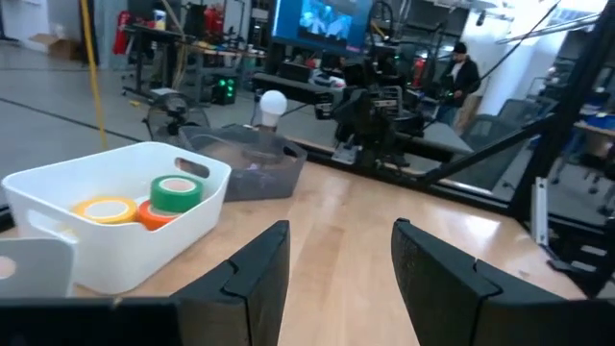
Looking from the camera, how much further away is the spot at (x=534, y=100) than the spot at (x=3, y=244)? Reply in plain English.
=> The spot at (x=534, y=100) is farther by 385.0 centimetres.
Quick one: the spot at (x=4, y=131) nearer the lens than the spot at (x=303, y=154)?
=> no
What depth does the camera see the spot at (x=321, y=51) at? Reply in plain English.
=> 118.2 centimetres.
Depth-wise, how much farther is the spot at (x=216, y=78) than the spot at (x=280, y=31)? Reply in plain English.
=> Around 335.6 centimetres deeper.
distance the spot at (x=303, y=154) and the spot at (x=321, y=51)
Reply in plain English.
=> Somewhere around 78.0 centimetres.
